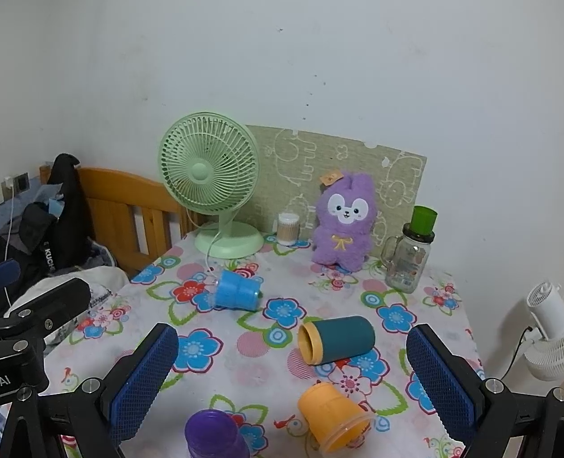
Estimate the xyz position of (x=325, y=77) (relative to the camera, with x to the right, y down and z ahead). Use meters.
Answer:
(0.096, -0.355, 0.570)

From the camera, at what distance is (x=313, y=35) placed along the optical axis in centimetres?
53.3

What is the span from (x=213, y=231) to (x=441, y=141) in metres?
0.608

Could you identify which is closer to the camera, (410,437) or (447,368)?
(447,368)

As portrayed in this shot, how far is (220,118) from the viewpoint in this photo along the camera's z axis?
47.4cm

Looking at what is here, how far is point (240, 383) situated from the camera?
1.106ft

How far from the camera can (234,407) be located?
0.301m

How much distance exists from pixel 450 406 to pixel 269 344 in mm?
376

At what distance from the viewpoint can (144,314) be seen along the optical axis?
1.417 feet

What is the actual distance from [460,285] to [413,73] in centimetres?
58.1

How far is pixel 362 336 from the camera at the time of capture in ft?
1.238

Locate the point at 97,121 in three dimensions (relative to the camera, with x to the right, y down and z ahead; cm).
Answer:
(-67.1, -40.1, 78.6)

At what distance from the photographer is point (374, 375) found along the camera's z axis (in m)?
0.358

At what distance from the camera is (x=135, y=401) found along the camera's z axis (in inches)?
2.60

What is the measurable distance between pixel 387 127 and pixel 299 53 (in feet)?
0.895

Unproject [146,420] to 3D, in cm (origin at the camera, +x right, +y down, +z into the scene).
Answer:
(-17.7, 23.9, 25.8)

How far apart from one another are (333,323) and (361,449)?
19.2 centimetres

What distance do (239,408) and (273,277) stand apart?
0.307m

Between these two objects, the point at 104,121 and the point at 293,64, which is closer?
the point at 293,64

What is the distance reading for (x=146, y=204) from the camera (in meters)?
0.805

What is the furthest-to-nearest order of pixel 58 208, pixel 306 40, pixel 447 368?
pixel 58 208 > pixel 306 40 > pixel 447 368

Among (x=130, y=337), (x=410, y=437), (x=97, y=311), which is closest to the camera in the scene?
(x=410, y=437)

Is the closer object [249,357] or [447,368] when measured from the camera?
[447,368]
